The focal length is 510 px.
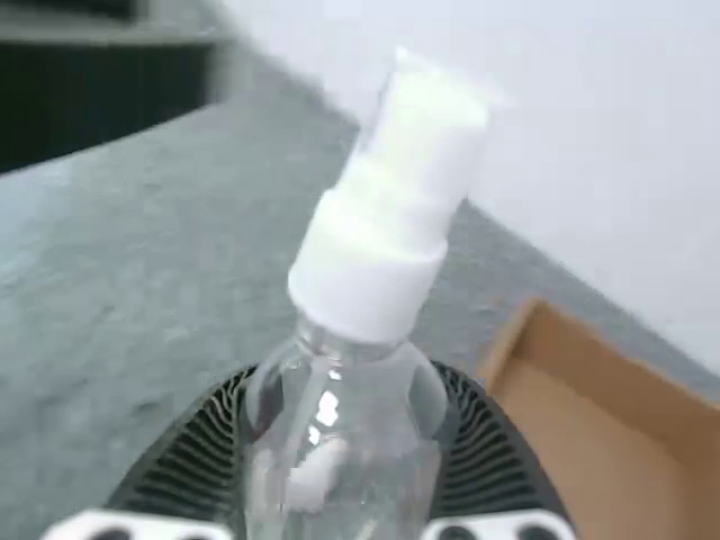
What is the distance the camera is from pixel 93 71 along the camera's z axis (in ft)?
0.38

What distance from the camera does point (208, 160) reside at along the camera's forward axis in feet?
1.40

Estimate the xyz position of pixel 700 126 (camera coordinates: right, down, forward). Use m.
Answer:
(0.238, -0.104, 0.367)

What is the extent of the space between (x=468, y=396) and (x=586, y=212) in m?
0.39

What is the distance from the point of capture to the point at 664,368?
41.7 centimetres

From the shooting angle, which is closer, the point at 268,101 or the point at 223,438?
the point at 223,438

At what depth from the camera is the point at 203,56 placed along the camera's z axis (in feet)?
0.42

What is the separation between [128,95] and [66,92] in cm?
1.3

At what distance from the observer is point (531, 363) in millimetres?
368

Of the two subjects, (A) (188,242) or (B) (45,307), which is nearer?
(B) (45,307)

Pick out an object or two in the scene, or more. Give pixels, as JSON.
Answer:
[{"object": "clear bottle", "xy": [339, 461]}]

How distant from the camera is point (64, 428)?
25.2cm

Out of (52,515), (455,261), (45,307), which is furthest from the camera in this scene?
(455,261)

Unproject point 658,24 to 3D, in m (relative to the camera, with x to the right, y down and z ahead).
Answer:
(0.202, -0.173, 0.357)

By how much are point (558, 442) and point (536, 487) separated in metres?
0.28

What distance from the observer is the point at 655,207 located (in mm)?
408

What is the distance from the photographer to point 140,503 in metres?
0.07

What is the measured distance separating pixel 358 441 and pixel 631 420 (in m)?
0.34
